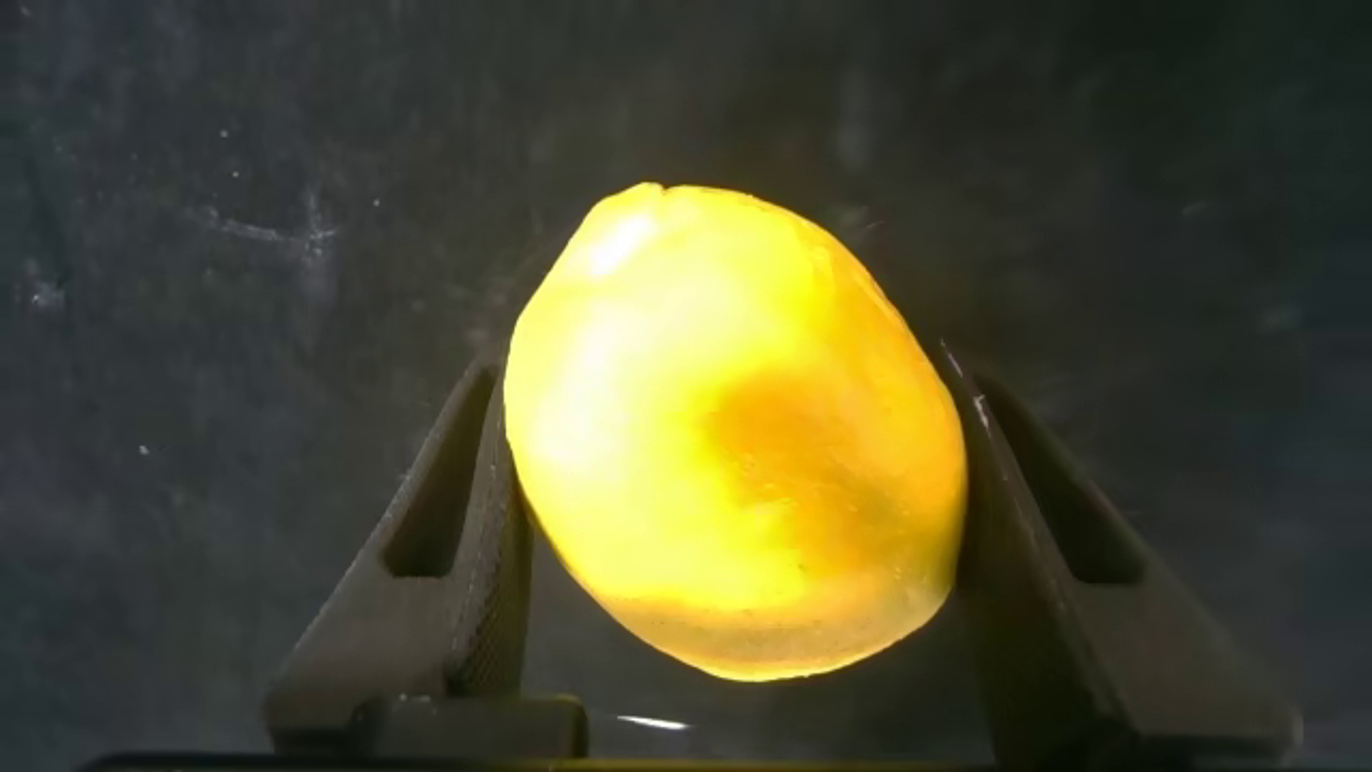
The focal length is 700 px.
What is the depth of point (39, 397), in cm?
16.7
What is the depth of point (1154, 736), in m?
0.070
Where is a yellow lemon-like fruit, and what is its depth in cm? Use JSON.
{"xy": [732, 417], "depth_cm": 8.8}
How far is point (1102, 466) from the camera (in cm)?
18.0
